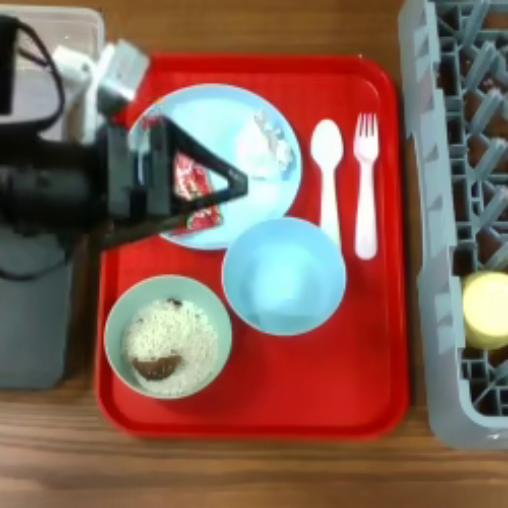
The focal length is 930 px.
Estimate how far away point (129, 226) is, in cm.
57.5
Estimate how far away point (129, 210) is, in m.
0.576
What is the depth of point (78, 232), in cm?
61.5
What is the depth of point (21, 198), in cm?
56.9
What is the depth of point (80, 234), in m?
0.611
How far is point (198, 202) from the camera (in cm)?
58.6
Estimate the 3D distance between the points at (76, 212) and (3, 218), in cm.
4.8
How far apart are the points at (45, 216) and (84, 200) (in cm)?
2.6
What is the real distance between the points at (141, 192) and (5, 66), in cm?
11.0
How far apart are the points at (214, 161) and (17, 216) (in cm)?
13.0
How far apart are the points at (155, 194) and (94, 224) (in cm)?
5.1
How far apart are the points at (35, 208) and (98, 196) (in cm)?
4.0
